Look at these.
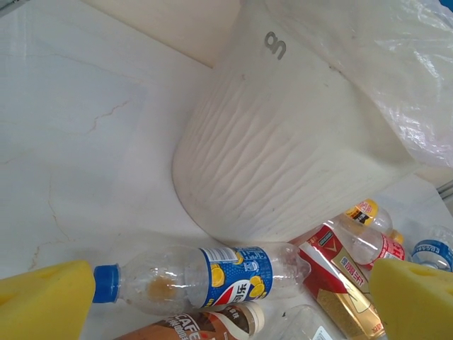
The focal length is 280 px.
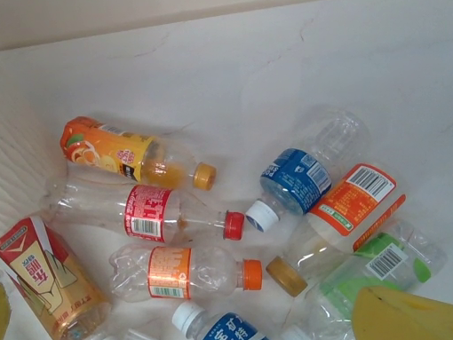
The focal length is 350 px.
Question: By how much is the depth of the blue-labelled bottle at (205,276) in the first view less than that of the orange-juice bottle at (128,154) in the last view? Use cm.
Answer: 16.1 centimeters

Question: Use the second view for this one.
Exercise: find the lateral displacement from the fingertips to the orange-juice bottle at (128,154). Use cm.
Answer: left by 6.0 centimeters

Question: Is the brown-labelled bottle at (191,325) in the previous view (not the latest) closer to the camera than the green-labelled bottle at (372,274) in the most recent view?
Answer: yes

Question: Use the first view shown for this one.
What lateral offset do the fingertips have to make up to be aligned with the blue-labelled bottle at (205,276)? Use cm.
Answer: left by 2.2 centimeters

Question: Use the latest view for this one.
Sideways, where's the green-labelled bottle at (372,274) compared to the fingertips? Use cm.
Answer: right by 17.1 centimeters

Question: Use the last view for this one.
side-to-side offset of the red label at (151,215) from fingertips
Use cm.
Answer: left by 2.9 centimeters

